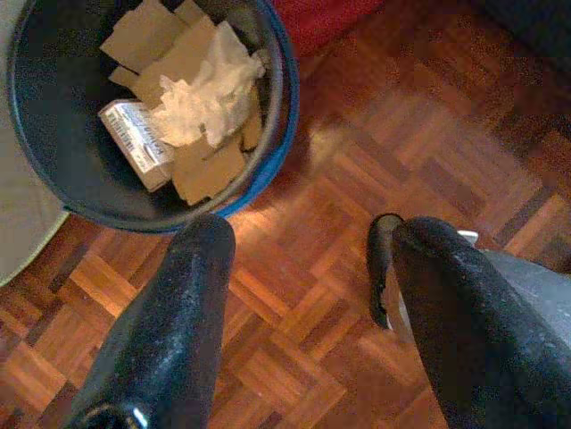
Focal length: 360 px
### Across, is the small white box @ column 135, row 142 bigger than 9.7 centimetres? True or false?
False

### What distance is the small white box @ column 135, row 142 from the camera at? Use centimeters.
About 46.3 centimetres

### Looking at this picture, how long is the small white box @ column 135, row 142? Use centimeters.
About 12.0 centimetres

